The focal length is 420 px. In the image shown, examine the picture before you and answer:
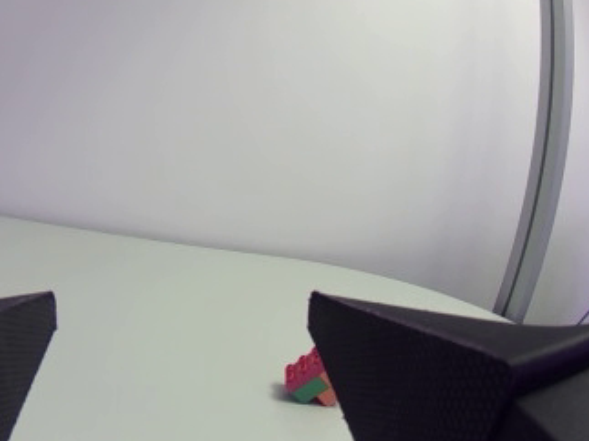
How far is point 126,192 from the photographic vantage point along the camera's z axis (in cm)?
74.2

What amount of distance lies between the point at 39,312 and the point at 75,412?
263 mm

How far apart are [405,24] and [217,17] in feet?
1.234

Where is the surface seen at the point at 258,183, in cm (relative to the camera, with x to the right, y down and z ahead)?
(-6.8, -7.0, 78.2)

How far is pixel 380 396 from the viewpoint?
85 millimetres

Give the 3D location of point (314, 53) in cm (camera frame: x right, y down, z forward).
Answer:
(4.9, -30.9, 74.0)

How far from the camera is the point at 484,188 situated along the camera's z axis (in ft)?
2.868

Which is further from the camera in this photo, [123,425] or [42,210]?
[42,210]

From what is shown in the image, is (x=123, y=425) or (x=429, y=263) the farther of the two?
(x=429, y=263)

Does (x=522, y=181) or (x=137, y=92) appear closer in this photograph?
(x=137, y=92)

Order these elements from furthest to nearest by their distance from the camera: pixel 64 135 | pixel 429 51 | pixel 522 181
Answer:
pixel 522 181, pixel 429 51, pixel 64 135

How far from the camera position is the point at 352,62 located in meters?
0.757

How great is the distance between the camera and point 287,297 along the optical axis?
61.6 cm

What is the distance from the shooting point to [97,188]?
729 mm

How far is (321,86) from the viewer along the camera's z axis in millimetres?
758

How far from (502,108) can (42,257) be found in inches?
37.85

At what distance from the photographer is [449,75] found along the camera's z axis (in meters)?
0.798

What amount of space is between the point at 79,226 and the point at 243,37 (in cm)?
49.2

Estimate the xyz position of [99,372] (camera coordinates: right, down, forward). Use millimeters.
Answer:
(-177, 149, 344)

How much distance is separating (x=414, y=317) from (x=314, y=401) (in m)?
0.338

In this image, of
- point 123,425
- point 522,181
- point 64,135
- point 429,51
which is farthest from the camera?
point 522,181

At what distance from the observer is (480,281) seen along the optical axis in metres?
0.934

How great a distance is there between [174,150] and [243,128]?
13.6 centimetres
